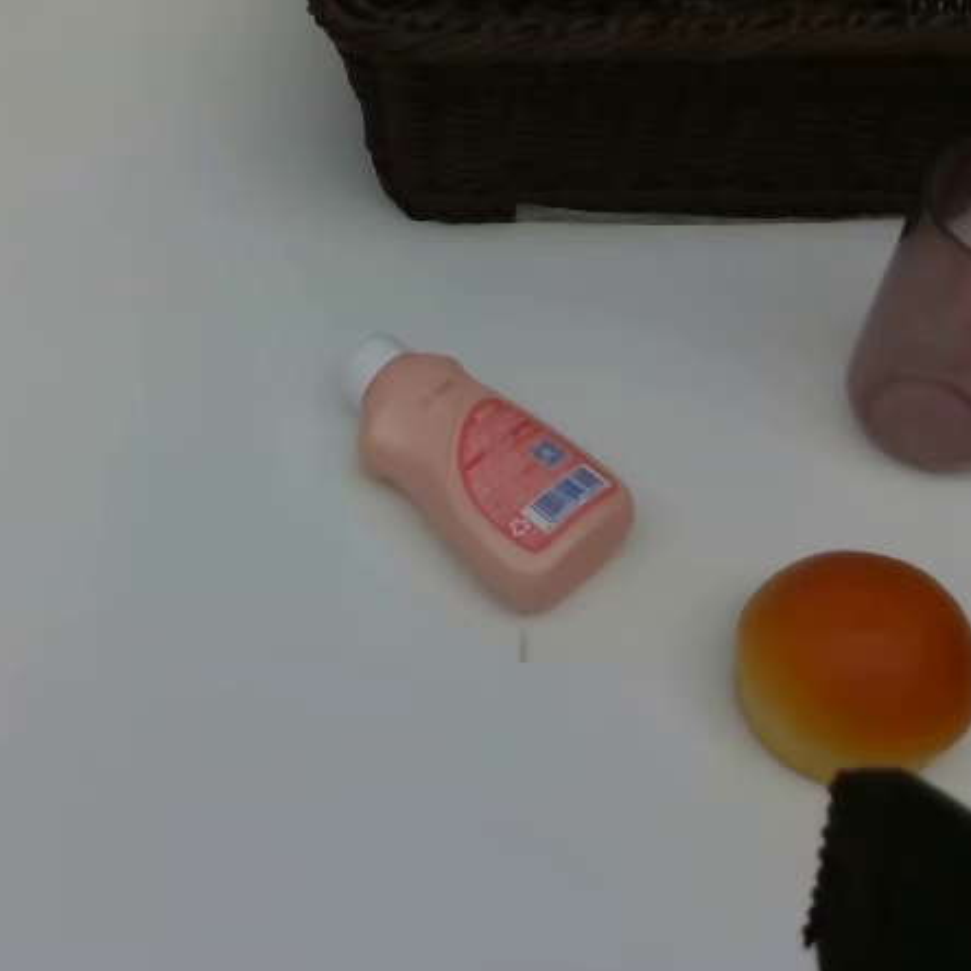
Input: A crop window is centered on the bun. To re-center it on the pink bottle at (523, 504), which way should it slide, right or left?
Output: left
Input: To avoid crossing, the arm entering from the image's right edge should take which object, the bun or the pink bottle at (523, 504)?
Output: the bun
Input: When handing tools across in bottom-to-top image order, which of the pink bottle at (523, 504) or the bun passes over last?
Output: the pink bottle
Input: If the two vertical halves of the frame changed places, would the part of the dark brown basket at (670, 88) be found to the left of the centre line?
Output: yes
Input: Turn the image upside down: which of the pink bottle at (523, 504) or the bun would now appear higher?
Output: the bun
